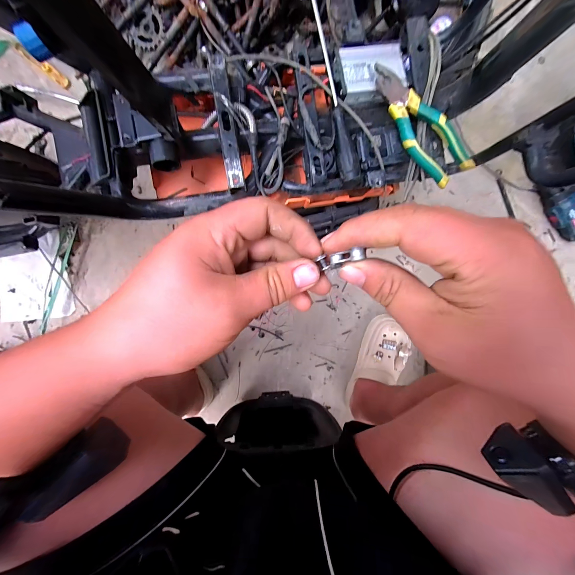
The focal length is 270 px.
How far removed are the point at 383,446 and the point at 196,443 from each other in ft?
0.769

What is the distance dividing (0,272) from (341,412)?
0.892 m

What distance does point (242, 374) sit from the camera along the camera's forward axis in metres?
0.691

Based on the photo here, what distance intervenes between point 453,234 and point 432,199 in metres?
0.702

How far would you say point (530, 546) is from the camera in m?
0.221

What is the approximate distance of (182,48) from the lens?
64.3cm

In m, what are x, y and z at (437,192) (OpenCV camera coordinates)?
(0.395, -0.248, 0.698)

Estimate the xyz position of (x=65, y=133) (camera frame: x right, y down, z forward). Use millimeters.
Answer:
(-328, -227, 392)

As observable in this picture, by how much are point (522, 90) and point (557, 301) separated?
0.942 meters

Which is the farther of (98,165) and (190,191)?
(190,191)

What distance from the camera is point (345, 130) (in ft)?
1.266

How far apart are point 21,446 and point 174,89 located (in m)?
0.469

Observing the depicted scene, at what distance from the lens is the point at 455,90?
0.383 meters

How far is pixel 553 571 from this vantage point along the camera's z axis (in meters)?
0.215

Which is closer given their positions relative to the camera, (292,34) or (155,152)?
(155,152)

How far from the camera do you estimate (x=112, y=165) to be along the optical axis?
0.361 m

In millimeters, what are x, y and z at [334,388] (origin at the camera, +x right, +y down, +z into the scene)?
(125, 268, 707)

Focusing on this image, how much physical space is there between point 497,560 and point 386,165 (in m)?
0.457

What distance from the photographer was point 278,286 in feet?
0.502

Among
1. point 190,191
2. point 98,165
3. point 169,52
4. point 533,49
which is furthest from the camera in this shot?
point 169,52

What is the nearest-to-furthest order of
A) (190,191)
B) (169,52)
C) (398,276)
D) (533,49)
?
(398,276), (533,49), (190,191), (169,52)

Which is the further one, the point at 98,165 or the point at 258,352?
the point at 258,352

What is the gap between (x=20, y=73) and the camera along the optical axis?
2.214ft
